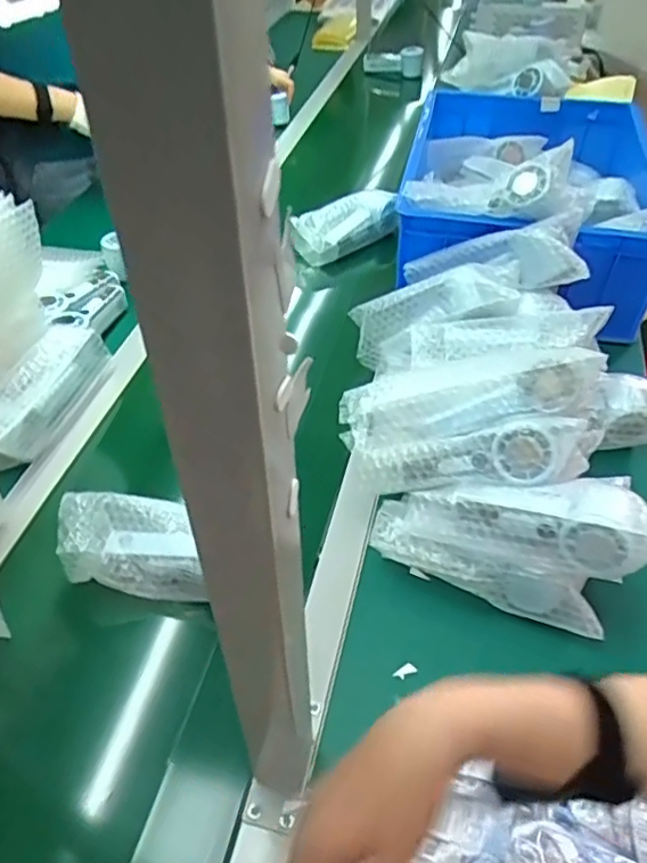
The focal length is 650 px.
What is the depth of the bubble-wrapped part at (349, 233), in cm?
107.8
